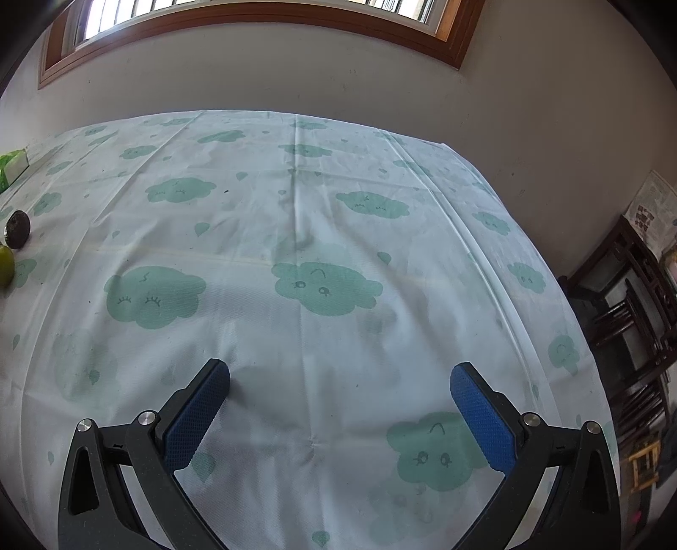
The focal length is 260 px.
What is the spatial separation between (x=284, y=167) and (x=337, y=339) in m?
0.20

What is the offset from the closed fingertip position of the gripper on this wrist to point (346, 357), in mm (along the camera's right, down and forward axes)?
(3, 0, 3)

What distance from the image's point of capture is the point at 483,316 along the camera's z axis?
17.7 cm

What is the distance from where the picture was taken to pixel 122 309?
0.370 ft

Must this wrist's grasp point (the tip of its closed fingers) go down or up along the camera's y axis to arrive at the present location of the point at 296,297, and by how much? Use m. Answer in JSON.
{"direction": "up", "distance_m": 0.030}

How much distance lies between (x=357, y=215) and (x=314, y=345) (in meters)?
0.13

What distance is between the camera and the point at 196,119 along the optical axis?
32.3 cm

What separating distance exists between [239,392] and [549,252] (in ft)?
5.15

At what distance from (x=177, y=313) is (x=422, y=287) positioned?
0.522ft

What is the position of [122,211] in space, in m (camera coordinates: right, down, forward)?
(-0.186, -0.064, 0.160)

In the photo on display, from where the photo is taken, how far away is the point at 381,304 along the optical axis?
161 millimetres

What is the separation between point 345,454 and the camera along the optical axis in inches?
3.94

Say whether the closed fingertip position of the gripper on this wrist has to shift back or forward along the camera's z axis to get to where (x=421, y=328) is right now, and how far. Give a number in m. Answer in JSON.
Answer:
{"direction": "forward", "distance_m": 0.027}

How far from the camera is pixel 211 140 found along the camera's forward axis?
0.27m

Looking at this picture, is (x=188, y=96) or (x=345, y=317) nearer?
(x=345, y=317)

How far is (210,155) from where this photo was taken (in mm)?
242

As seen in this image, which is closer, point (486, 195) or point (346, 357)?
point (346, 357)

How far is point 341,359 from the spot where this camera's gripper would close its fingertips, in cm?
0.2

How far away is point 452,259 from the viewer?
213mm

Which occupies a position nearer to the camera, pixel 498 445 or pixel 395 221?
pixel 498 445

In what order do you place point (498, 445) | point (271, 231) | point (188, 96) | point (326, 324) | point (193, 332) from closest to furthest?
1. point (498, 445)
2. point (193, 332)
3. point (326, 324)
4. point (271, 231)
5. point (188, 96)

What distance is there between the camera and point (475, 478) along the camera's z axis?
9.8cm

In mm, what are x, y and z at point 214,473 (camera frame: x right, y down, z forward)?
(-53, 79, 80)

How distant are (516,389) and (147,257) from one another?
26.6 centimetres

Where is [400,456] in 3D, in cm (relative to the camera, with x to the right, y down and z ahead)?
(2.9, 8.1, 10.4)

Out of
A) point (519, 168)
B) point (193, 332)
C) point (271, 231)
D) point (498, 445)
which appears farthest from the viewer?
point (519, 168)

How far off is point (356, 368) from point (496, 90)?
90.8 centimetres
